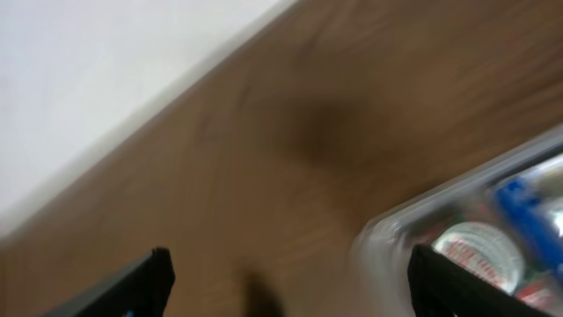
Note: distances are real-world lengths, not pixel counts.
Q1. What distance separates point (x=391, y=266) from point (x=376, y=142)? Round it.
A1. 5 in.

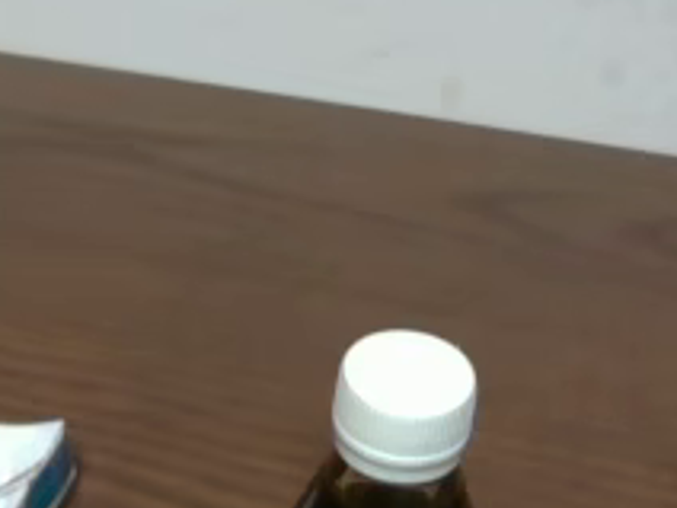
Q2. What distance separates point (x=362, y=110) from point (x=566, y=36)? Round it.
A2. 5 in.

